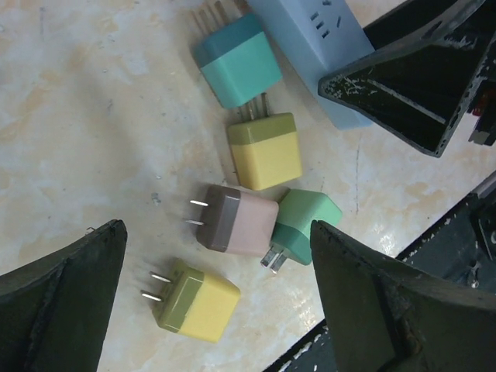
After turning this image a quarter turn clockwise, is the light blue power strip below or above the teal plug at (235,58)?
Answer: below
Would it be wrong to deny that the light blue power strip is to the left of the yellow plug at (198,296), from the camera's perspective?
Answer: no
